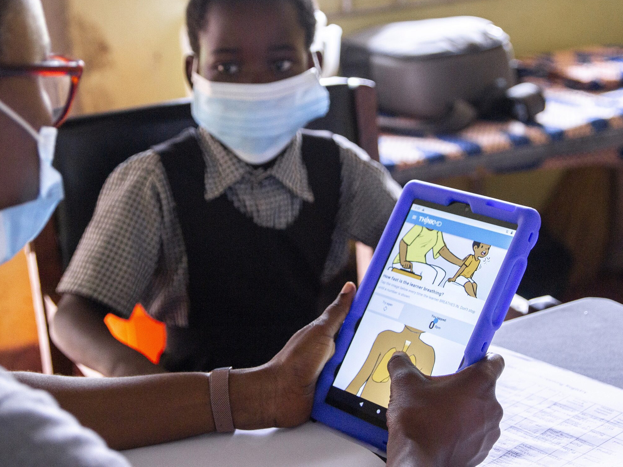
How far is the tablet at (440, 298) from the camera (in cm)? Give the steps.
Opposite edges: (479, 195), (370, 442)
True span ≈ 27.5 cm
Span in pixels = √((479 - 370)² + (442 - 195)²) = 270 px
Focal length ≈ 730 px
Distance = focal length · true span / span in pixels = 730 · 27.5 / 270 = 74.4 cm
